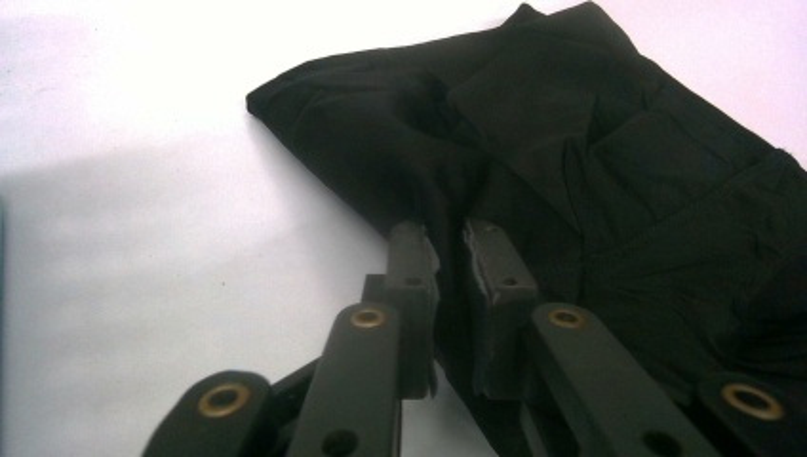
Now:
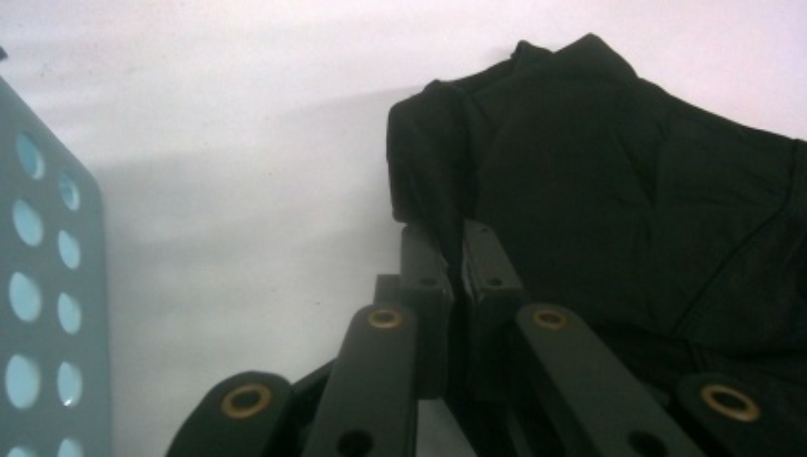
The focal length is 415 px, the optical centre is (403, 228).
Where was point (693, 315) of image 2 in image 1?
[616, 263]
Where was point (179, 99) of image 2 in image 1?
[89, 111]
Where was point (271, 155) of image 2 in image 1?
[179, 152]
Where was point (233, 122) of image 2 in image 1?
[142, 127]
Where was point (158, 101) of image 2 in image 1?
[68, 115]
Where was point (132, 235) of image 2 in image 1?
[35, 235]
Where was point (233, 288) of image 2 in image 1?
[136, 276]
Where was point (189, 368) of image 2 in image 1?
[87, 356]
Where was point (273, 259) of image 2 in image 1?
[178, 247]
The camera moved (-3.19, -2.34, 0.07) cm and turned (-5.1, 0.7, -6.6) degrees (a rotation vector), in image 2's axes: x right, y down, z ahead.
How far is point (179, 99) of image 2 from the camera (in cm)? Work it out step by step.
In image 1: (89, 111)
Lens distortion: small
Without the rotation = (89, 111) rotated by (5.1, -0.7, 6.6) degrees = (88, 31)
Parallax in x = 88 - 179 = -91 px
Pixels from centre = 88 - 403 = -315 px
Depth = (focal length * move right - pixels from centre * move ahead) / parallax = (415 * (-3.19) - (-315) * 0.07) / (-91) = (-1323.85 - (-22.05)) / (-91) = -1301.8 / (-91) = 14.3 cm
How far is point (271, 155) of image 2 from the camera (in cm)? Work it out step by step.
In image 1: (179, 152)
Lens distortion: small
Without the rotation = (179, 152) rotated by (5.1, -0.7, 6.6) degrees = (180, 86)
Parallax in x = 180 - 271 = -91 px
Pixels from centre = 180 - 403 = -223 px
Depth = (focal length * move right - pixels from centre * move ahead) / parallax = (415 * (-3.19) - (-223) * 0.07) / (-91) = (-1323.85 - (-15.61)) / (-91) = -1308.24 / (-91) = 14.4 cm
